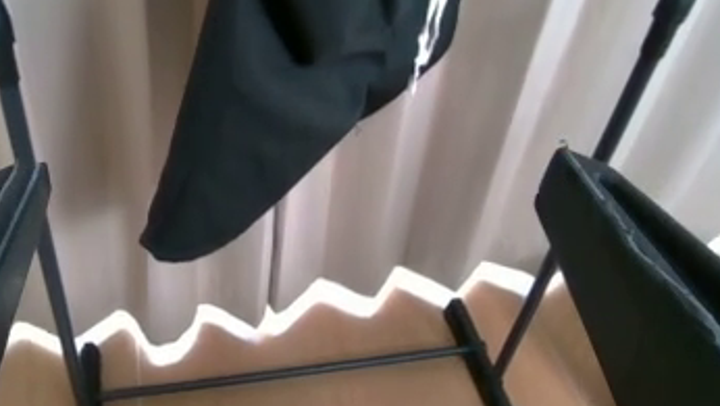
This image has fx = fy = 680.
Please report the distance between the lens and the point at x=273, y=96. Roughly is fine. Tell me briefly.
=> Roughly 0.6 m from the viewpoint.
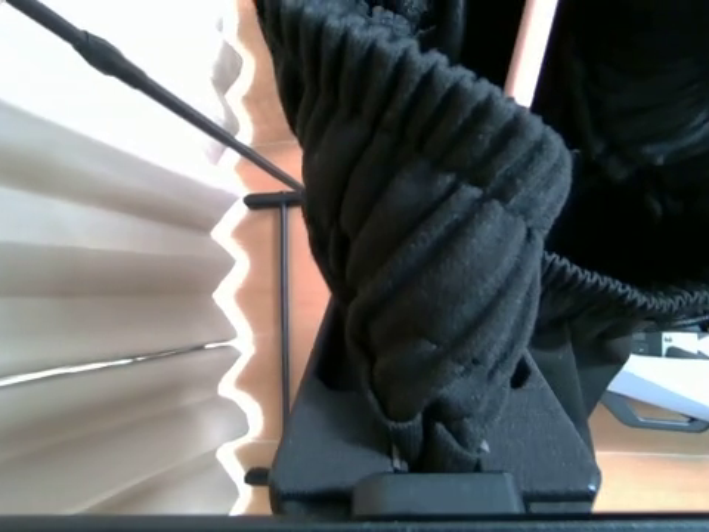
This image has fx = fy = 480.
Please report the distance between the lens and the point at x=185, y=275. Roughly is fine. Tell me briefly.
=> Roughly 1.2 m from the viewpoint.
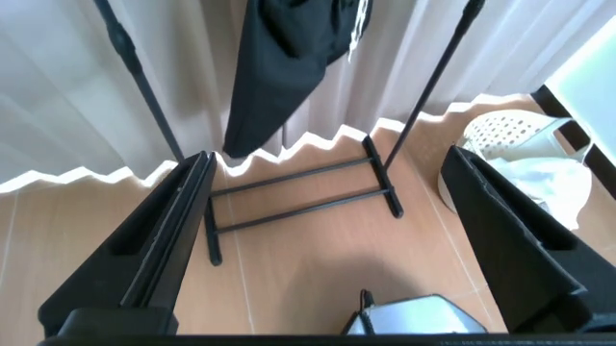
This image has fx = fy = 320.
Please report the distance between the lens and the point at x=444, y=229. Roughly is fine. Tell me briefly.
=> Roughly 1.3 m from the viewpoint.
